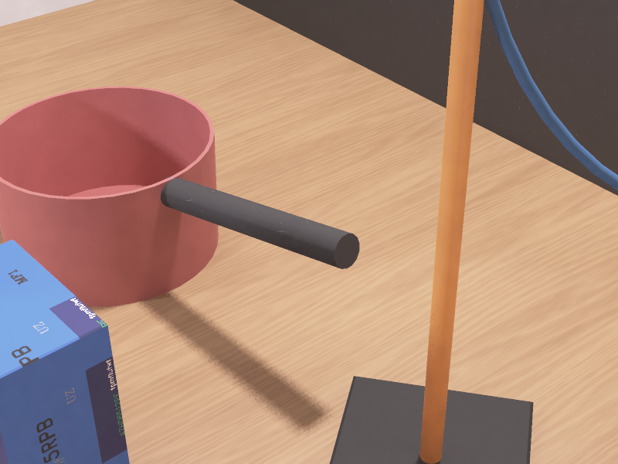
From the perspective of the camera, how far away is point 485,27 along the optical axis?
91.0 cm

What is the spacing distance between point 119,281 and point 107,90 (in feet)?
0.587

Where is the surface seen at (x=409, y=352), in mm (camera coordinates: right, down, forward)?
(69, 83, 698)

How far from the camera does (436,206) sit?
0.847m

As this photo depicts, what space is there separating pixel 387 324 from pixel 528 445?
0.152 m

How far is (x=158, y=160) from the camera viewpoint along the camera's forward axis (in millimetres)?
853

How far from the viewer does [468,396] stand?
2.101ft

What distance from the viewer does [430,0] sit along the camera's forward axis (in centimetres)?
95.3

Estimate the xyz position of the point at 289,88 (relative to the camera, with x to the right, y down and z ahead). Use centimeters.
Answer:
(-2.0, -14.5, 103.0)

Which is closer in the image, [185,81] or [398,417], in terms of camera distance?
[398,417]

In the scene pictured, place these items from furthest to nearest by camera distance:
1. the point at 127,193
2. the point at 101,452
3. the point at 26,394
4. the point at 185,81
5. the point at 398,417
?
the point at 185,81 > the point at 127,193 > the point at 398,417 > the point at 101,452 > the point at 26,394

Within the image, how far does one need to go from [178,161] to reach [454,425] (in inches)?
13.62

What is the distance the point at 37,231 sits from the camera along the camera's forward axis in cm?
71.1

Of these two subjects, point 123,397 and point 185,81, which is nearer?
point 123,397

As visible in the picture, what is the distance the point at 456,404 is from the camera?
634 mm

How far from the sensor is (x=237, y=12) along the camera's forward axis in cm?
119.3

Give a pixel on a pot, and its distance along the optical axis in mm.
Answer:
(141,222), 709 mm

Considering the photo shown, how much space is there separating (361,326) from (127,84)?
0.447m
